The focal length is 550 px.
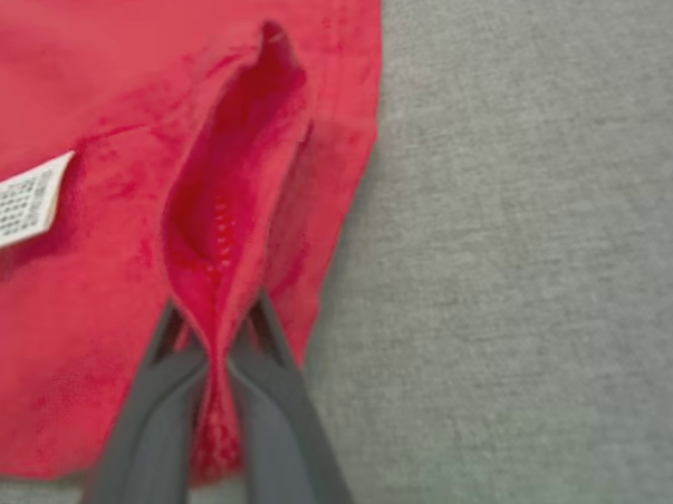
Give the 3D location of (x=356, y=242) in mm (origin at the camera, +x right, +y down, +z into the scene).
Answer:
(4, -2, 140)

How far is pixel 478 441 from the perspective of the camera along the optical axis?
11.3 centimetres

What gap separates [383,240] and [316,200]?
0.063 feet

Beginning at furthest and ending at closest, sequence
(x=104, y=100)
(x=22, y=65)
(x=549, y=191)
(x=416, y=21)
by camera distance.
(x=22, y=65) → (x=416, y=21) → (x=104, y=100) → (x=549, y=191)

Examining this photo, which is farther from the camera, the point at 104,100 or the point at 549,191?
the point at 104,100

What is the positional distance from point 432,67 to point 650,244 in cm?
7.7

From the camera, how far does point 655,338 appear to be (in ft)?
0.394

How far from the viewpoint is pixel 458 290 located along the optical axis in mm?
130

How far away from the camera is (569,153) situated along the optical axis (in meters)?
0.147

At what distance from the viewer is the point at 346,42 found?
175 millimetres

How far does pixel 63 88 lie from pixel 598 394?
19.1 cm

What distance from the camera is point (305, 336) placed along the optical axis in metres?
0.122

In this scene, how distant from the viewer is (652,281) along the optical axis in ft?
0.414

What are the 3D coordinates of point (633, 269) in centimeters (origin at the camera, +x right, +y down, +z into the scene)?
(6.1, 0.4, 12.8)

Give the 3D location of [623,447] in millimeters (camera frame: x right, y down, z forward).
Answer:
(51, 36, 110)

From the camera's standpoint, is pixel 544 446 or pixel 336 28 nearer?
pixel 544 446

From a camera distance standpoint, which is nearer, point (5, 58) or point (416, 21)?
point (416, 21)

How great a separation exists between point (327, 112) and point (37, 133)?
0.103 metres

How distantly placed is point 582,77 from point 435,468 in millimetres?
111

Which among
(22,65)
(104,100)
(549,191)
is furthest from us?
(22,65)

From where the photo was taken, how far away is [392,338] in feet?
0.413

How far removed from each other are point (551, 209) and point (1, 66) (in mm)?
215

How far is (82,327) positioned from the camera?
0.418 ft
